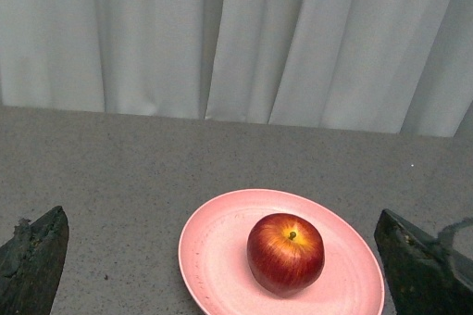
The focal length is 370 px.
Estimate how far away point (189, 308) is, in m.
0.385
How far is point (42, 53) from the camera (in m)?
0.673
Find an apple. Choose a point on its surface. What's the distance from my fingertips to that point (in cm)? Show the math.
Where the fingertips would meet: at (221, 220), depth: about 10.2 cm
Apple: at (284, 245), depth: about 37.0 cm
Forward = object depth - fingertip depth = 37.0 - 10.2 = 26.8 cm
Right of the fingertips: about 9.0 cm
Down from the fingertips: about 7.4 cm
Straight-line distance = sqrt(forward^2 + right^2 + down^2) = sqrt(26.8^2 + 9.0^2 + 7.4^2) = 29.2 cm
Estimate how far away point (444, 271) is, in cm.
7.5
